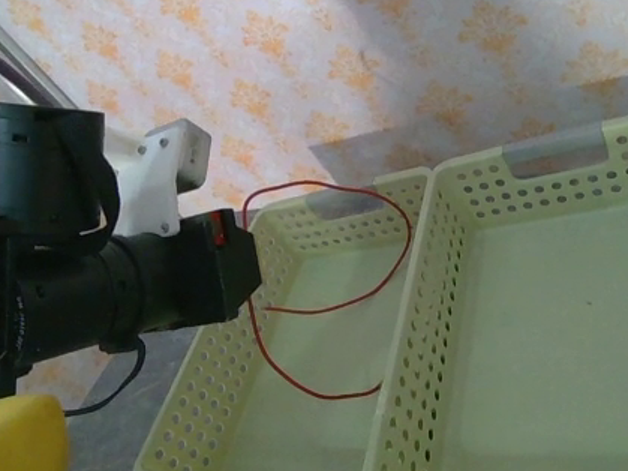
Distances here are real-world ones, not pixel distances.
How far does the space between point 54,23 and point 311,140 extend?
327 mm

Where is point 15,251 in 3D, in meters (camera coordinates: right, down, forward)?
(-0.130, 0.006, 0.267)

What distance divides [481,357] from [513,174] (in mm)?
155

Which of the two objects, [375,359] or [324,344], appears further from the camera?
[324,344]

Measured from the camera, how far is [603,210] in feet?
1.565

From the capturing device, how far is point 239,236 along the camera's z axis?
1.216ft

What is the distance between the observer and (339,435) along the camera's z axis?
1.581 feet

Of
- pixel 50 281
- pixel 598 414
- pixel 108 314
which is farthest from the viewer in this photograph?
pixel 598 414

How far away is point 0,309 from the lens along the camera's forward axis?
0.263 metres

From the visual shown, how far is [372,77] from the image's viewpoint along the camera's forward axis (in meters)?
0.560

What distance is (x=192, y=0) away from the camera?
577 mm

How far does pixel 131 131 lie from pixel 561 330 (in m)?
0.600

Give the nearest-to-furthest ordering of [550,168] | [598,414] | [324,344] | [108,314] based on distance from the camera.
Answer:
[108,314]
[598,414]
[550,168]
[324,344]

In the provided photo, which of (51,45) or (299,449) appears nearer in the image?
(299,449)

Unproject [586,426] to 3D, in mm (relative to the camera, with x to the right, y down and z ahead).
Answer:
(177, 124, 373)

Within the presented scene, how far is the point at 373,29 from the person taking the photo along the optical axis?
0.519 m

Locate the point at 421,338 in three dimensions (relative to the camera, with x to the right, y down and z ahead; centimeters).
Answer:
(8.0, 7.5, 43.2)

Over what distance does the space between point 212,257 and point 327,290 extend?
27.7cm

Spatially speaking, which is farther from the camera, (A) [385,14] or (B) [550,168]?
(A) [385,14]

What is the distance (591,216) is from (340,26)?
28.0 cm

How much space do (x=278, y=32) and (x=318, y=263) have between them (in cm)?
24.5

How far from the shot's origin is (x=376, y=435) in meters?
0.364

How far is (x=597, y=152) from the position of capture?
0.443 metres
